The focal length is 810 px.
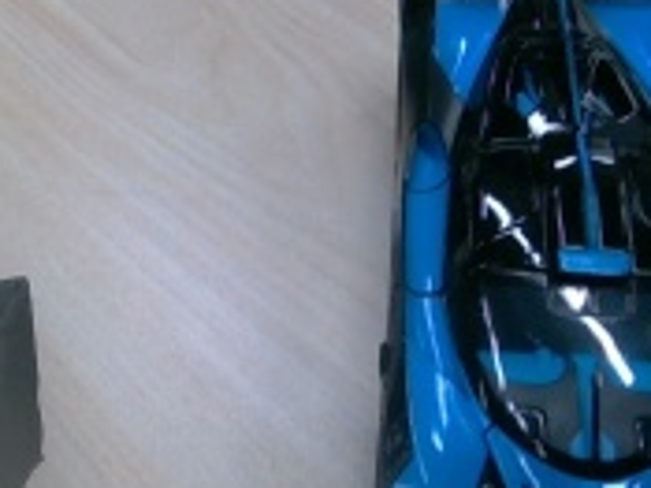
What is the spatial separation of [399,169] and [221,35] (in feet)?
0.273

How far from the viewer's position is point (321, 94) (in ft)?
0.682

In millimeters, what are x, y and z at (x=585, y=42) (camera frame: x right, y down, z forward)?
(53, -41, 171)

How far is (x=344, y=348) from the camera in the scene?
16.6cm

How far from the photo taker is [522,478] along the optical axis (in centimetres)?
12.7

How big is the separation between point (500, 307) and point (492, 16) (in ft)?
0.229

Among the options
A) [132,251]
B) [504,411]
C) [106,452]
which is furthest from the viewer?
[132,251]

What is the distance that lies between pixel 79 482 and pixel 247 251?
6.1cm

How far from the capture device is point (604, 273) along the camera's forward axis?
5.41 inches

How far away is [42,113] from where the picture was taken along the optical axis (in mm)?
208

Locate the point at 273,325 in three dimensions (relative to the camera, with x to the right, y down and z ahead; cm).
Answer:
(-1.1, 1.7, 16.9)

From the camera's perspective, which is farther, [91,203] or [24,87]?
[24,87]

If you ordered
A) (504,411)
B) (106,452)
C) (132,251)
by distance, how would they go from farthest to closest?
(132,251) → (106,452) → (504,411)

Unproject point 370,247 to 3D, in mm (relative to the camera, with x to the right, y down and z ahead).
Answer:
(10, 1, 180)

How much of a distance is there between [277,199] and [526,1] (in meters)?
0.069

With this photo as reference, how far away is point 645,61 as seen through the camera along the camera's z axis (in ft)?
0.555

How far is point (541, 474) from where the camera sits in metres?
0.127

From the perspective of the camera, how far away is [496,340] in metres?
0.137

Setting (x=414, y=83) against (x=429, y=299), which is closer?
(x=429, y=299)

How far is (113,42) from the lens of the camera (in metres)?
0.223

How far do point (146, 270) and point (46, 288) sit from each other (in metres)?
0.023

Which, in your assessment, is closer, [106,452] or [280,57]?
[106,452]

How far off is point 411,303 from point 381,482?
0.032 metres
